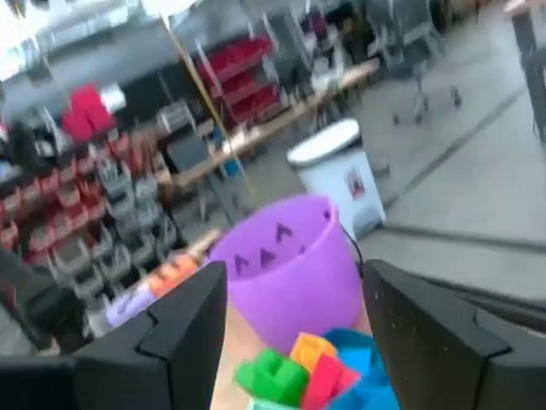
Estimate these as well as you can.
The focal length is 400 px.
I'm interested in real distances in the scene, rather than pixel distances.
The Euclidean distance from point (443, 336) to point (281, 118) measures 2.71 m.
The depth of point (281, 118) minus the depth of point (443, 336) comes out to 2.64 m.
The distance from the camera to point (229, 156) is 2.49 m.
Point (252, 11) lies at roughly 5.05 m from the camera.
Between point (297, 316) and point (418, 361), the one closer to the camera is point (418, 361).
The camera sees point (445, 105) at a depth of 4.08 m.
